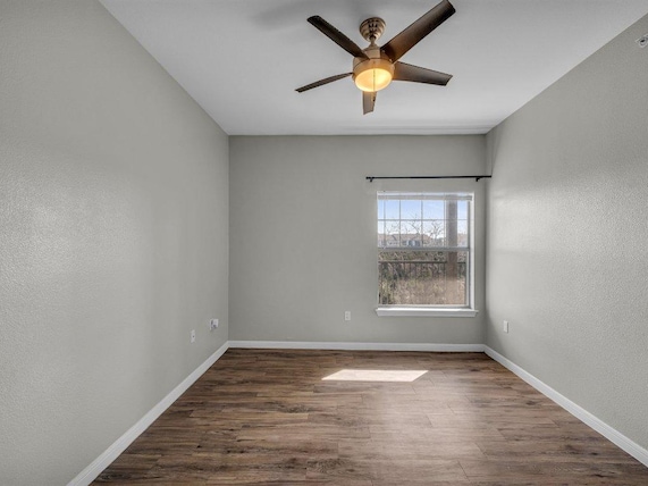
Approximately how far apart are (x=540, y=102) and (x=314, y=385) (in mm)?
3287

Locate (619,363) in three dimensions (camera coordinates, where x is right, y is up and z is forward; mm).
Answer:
(1939, -795, 2294)

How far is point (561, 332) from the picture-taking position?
287 cm

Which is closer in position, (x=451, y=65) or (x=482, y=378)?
(x=451, y=65)

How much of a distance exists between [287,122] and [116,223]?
2.27 m

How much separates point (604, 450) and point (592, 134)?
7.03 feet

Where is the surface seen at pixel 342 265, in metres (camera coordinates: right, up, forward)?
(0.22, -0.27, 4.31)

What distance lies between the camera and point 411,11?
2.04m

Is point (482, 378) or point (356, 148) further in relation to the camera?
point (356, 148)

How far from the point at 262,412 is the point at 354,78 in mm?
2472

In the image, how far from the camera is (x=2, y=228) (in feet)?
4.63

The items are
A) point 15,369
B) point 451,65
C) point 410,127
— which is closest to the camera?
point 15,369

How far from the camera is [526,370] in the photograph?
3367mm

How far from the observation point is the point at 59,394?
5.50 feet

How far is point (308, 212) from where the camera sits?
14.1ft

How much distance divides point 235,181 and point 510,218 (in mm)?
3186

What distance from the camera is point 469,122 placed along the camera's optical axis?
12.6 feet

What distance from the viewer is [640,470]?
2.05m

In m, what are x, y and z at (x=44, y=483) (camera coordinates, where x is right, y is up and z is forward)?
(-1.28, -1.10, 1.59)

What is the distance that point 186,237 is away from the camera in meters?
3.17

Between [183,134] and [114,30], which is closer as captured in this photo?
[114,30]

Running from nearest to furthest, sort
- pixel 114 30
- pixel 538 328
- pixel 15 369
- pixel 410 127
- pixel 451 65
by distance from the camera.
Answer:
pixel 15 369 < pixel 114 30 < pixel 451 65 < pixel 538 328 < pixel 410 127

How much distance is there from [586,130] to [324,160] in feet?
8.53
